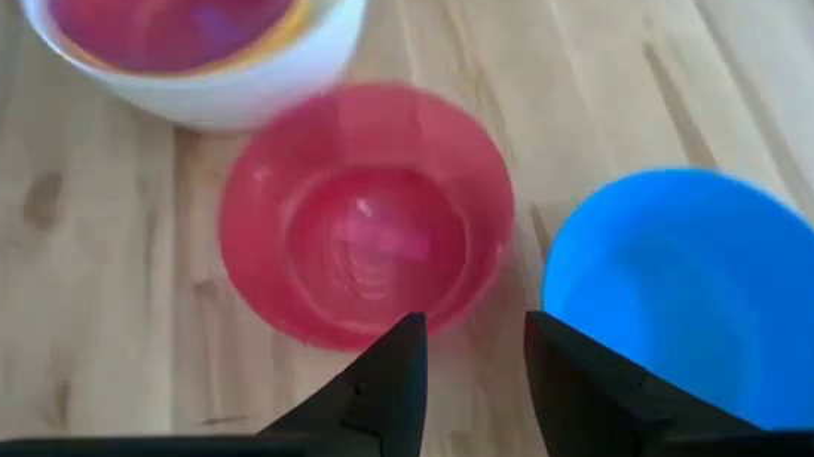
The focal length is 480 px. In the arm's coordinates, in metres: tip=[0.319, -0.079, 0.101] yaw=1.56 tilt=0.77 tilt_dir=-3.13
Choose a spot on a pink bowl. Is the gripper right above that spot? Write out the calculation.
Pink bowl: pixel (366, 211)
Where the gripper would land: (465, 392)
Offset right in the image ≈ -0.047 m
Offset up in the image ≈ 0.085 m
Image right, in the arm's axes = (cos(yaw), sin(yaw)) = (cos(1.56), sin(1.56)) = (0.011, 1.000)
Image up, in the arm's axes = (-sin(yaw), cos(yaw)) = (-1.000, 0.011)
Move = offset right × image right + offset up × image up = -0.047 × (0.011, 1.000) + 0.085 × (-1.000, 0.011) = (-0.086, -0.046) m
New position = tip + move = (0.319, -0.079) + (-0.086, -0.046) = (0.233, -0.125) m
Distance to move = √((-0.086)² + (-0.046)²) = 0.098 m
Lined up (within 0.02 m)? 0.098 ≥ 0.02, so no
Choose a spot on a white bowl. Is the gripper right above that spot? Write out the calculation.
White bowl: pixel (228, 100)
Where the gripper would land: (465, 392)
Offset right in the image ≈ -0.104 m
Offset up in the image ≈ 0.118 m
Image right, in the arm's axes = (cos(yaw), sin(yaw)) = (cos(1.56), sin(1.56)) = (0.011, 1.000)
Image up, in the arm's axes = (-sin(yaw), cos(yaw)) = (-1.000, 0.011)
Move = offset right × image right + offset up × image up = -0.104 × (0.011, 1.000) + 0.118 × (-1.000, 0.011) = (-0.119, -0.103) m
New position = tip + move = (0.319, -0.079) + (-0.119, -0.103) = (0.200, -0.182) m
Distance to move = √((-0.119)² + (-0.103)²) = 0.157 m
Lined up (within 0.02 m)? 0.157 ≥ 0.02, so no
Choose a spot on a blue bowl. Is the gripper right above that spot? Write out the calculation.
Blue bowl: pixel (697, 276)
Where the gripper would land: (465, 392)
Offset right in the image ≈ 0.109 m
Offset up in the image ≈ 0.052 m
Image right, in the arm's axes = (cos(yaw), sin(yaw)) = (cos(1.56), sin(1.56)) = (0.011, 1.000)
Image up, in the arm's axes = (-sin(yaw), cos(yaw)) = (-1.000, 0.011)
Move = offset right × image right + offset up × image up = 0.109 × (0.011, 1.000) + 0.052 × (-1.000, 0.011) = (-0.051, 0.110) m
New position = tip + move = (0.319, -0.079) + (-0.051, 0.110) = (0.268, 0.031) m
Distance to move = √((-0.051)² + 0.110²) = 0.121 m
Lined up (within 0.02 m)? 0.121 ≥ 0.02, so no
